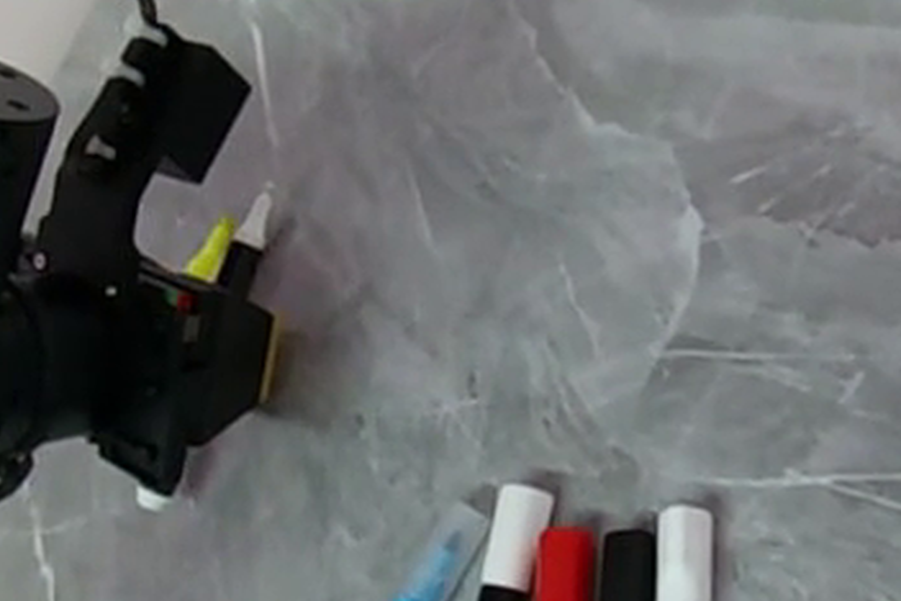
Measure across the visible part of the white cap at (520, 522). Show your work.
Real size ~ 3.1 cm
Endpoints: (504, 586), (529, 487)
Size in the image = sqrt((529 - 504)**2 + (586 - 487)**2) = 102 px
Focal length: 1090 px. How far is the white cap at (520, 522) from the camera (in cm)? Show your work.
Distance = focal length * real size / size in the image = 1090 * 3.1 / 102 = 33.1 cm
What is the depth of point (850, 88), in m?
0.33
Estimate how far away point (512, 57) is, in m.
0.43
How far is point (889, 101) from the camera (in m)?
0.32
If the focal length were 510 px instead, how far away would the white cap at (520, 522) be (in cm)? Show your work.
Distance = focal length * real size / size in the image = 510 * 3.1 / 102 = 15.5 cm
